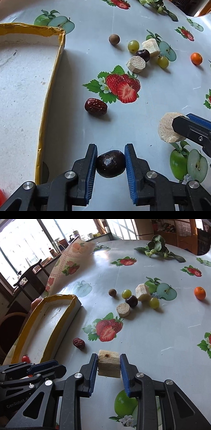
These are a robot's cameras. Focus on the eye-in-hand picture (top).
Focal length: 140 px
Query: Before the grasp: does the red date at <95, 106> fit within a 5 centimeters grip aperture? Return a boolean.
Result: True
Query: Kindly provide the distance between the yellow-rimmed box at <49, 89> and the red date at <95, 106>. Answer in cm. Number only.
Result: 6.1
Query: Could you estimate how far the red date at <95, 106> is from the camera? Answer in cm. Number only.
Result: 17.6
